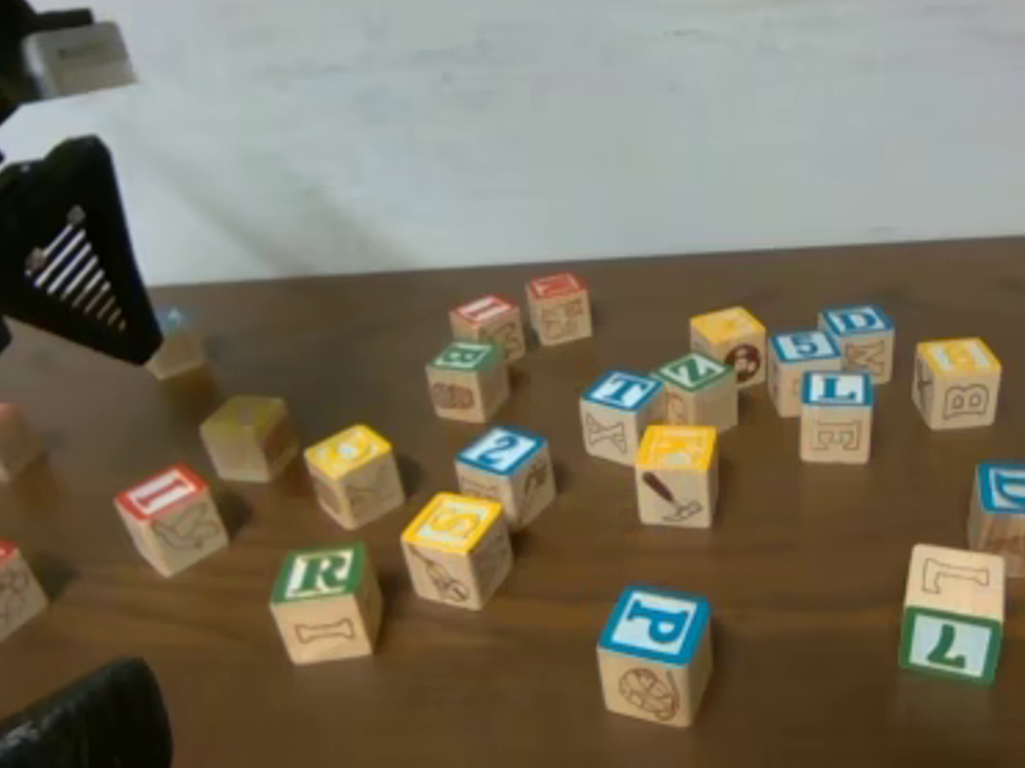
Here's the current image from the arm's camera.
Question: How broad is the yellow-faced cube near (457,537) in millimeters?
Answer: 44

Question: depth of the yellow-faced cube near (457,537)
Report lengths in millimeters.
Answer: 332

